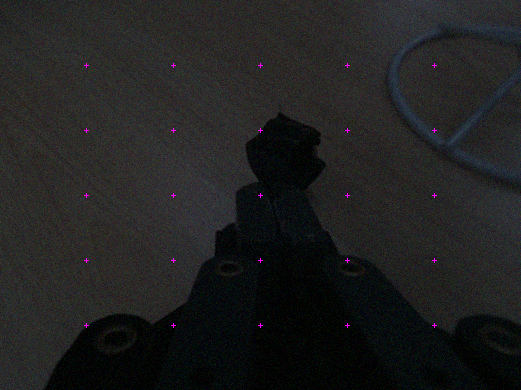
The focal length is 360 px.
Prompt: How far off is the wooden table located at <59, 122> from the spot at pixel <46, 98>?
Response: 2.5 centimeters

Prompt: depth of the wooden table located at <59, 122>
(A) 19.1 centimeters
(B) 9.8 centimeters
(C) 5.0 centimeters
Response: A

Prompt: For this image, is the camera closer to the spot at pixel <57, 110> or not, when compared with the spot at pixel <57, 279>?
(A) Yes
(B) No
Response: B

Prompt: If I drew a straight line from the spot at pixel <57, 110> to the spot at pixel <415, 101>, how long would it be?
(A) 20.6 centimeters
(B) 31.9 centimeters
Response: A

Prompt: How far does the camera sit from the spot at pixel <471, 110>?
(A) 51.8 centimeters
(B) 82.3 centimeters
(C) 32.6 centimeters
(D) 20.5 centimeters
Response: D

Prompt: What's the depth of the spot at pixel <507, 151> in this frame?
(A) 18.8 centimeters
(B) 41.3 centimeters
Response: A

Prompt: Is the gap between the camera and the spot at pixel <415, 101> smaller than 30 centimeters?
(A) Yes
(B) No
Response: A

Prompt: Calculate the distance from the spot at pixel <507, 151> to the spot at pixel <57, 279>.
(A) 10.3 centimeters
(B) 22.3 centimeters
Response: B

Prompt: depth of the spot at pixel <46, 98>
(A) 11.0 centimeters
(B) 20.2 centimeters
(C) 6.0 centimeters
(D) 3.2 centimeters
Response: B

